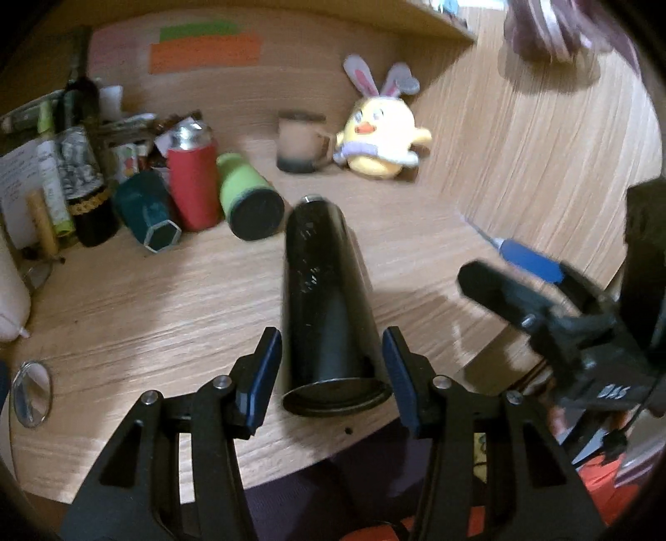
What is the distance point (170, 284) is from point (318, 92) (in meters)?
0.47

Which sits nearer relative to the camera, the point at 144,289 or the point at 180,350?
the point at 180,350

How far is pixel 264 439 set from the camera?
13.2 cm

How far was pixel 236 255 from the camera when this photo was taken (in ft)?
0.87

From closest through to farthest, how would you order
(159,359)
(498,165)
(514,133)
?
(159,359), (514,133), (498,165)

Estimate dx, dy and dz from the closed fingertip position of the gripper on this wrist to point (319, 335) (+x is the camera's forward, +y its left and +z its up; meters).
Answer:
(-0.006, 0.007, 0.003)

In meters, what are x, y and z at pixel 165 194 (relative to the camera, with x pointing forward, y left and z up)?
(0.242, 0.195, 0.088)

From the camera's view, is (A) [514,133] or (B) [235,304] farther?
(A) [514,133]

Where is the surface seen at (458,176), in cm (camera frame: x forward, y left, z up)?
(43.4, -24.4, 18.4)

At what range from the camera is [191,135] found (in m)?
0.22

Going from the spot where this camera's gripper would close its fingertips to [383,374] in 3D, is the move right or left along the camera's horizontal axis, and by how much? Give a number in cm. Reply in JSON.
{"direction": "right", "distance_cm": 2.5}

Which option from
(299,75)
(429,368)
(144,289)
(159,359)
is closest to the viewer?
(429,368)

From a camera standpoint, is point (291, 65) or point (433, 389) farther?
point (291, 65)

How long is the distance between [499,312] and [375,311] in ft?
0.48

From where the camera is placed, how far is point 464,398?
65 mm

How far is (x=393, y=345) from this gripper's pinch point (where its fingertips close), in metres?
0.04

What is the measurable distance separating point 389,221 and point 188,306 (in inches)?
11.74

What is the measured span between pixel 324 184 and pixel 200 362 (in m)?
0.38

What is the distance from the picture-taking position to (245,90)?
374 millimetres

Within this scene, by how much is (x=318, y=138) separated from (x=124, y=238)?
361 millimetres

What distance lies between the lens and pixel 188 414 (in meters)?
0.06

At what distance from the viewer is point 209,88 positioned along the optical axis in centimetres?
33.5

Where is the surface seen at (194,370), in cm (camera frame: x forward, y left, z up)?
(15.9, 10.3, -7.4)

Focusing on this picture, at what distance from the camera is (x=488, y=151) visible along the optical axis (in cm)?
35.8

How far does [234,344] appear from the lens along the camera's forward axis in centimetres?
18.4

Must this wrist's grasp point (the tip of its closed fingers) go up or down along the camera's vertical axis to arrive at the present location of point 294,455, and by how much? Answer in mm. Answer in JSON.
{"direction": "down", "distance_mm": 80}

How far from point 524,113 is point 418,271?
13.23 inches
